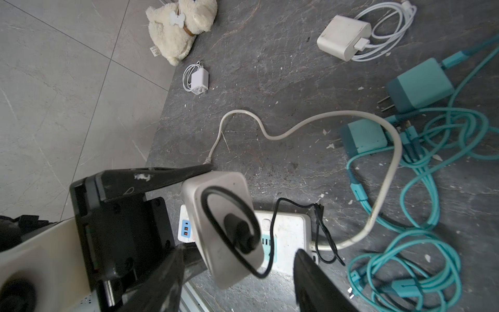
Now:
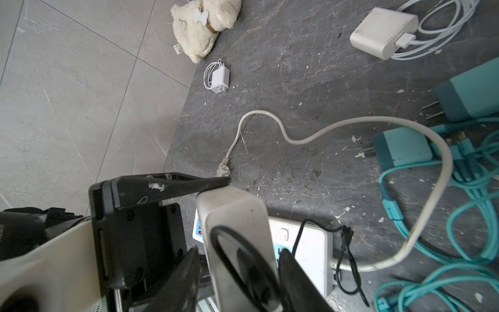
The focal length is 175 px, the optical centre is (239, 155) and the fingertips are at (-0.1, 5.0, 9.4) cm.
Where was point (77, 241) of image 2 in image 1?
[63, 238]
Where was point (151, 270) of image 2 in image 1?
[140, 260]
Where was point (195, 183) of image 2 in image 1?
[180, 171]
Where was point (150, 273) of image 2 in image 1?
[139, 263]
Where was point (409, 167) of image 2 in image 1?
[370, 153]
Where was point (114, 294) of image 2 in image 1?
[105, 286]
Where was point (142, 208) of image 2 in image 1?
[127, 201]
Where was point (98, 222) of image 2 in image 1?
[83, 218]
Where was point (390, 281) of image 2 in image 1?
[360, 255]
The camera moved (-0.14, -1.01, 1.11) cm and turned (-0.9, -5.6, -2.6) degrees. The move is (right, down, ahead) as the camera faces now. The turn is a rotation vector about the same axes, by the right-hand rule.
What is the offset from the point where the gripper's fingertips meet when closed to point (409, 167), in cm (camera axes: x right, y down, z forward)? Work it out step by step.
Match in image 1: (370, 153)
Lens distortion: small
With the camera's turn undone = (370, 153) rotated by (0.9, 5.6, 2.6) degrees = (399, 157)
Disparity in x = 399 - 409 = -10 px
Pixels from centre = 399 - 239 = 160 px
Depth = (focal length × move right - pixels from centre × move ahead) / disparity = (175 × (-0.14) - 160 × 1.11) / (-10) = (-24.5 - 177.6) / (-10) = -202.1 / (-10) = 20.2 cm
Right of the camera = (x - centre x) × depth / focal length = (409 - 239) × 20.2 / 175 = 19.6 cm
Down from the camera = (y - centre y) × depth / focal length = (167 - 155) × 20.2 / 175 = 1.4 cm
From the fingertips = (right, down, depth) - fingertips = (19.6, 1.4, 20.2) - (-0.1, 5.0, 9.4) = (19.7, -3.6, 10.8) cm
Between the fingers? no
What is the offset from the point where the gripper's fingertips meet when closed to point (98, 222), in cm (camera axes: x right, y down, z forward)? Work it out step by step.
Match in image 1: (83, 218)
Lens distortion: small
With the camera's turn undone = (83, 218) rotated by (0.9, 5.6, 2.6) degrees = (110, 204)
Disparity in y = 204 - 222 = -18 px
Pixels from centre = 204 - 155 = 49 px
Depth = (focal length × move down - pixels from centre × move ahead) / disparity = (175 × (-1.01) - 49 × 1.11) / (-18) = (-176.75 - 54.39) / (-18) = -231.14 / (-18) = 12.8 cm
Right of the camera ≈ -10.3 cm
Down from the camera ≈ 4.6 cm
From the fingertips = (right, down, depth) - fingertips = (-10.3, 4.6, 12.8) - (-0.1, 5.0, 9.4) = (-10.2, -0.4, 3.4) cm
Between the fingers? no
